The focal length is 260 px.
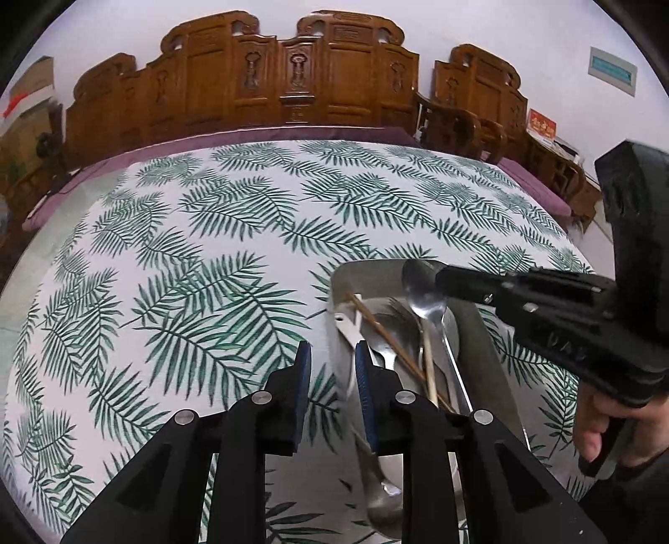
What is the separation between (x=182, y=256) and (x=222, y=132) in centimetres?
100.2

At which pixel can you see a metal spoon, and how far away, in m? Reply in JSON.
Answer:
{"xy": [422, 289], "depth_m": 0.164}

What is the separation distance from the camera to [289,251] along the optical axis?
11.69 inches

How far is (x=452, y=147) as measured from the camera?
0.778m

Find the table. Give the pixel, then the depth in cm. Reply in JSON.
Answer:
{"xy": [188, 251], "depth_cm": 28.5}

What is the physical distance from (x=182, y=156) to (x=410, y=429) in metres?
0.689

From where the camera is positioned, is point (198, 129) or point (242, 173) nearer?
point (242, 173)

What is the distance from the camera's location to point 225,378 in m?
0.192

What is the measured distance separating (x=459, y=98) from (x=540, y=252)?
1.194 m

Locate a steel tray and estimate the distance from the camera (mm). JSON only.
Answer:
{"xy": [341, 276], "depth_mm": 216}

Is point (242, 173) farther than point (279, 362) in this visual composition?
Yes

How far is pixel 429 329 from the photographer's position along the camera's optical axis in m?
0.222

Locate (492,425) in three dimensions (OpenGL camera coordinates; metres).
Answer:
(0.050, -0.045, -0.061)

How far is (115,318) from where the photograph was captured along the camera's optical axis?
0.688 ft

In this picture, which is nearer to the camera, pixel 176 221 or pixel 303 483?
pixel 303 483

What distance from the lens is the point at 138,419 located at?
0.152 meters

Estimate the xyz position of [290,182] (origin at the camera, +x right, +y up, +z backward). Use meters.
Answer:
(-0.074, 0.173, -0.408)

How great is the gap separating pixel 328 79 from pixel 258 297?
3.910ft

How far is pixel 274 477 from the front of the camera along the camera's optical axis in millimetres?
145

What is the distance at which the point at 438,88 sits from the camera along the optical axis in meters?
0.979
